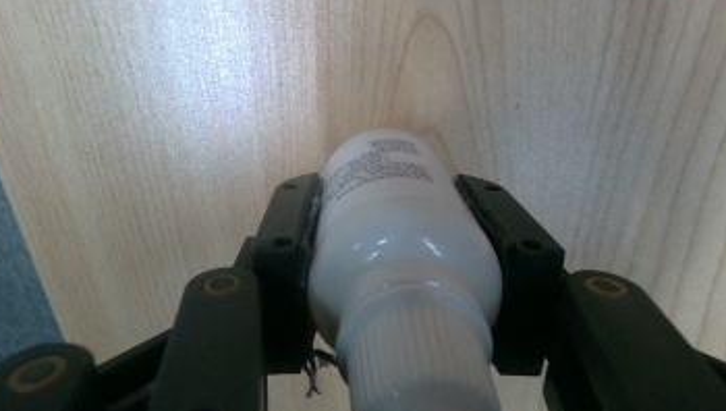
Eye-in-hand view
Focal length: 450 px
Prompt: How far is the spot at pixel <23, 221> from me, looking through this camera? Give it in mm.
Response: 135

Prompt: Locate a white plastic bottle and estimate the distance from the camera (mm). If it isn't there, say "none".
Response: <391, 245>, 70 millimetres

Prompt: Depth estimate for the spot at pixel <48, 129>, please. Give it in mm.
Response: 121

